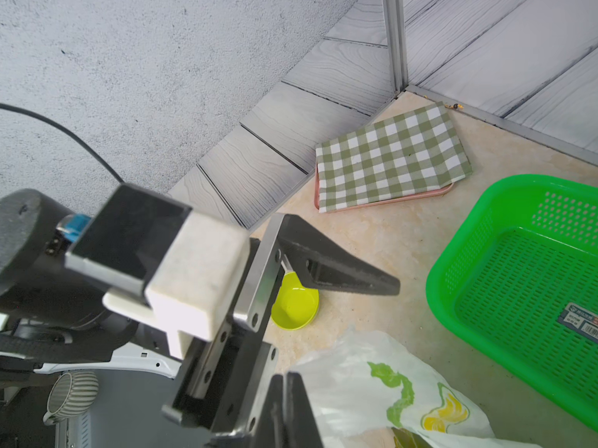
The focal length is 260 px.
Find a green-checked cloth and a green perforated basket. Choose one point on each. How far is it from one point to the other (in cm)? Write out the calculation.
Green-checked cloth: at (404, 156), depth ≈ 59.4 cm
Green perforated basket: at (553, 243), depth ≈ 41.5 cm
Difference across the image ≈ 23.7 cm
Depth difference = 59.4 − 41.5 = 17.9 cm
Straight-line distance = √(difference across the image² + depth difference²) = √(23.7² + 17.9²) = 29.7 cm
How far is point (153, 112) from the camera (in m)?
0.490
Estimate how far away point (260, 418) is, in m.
0.071
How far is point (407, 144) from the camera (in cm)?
60.3
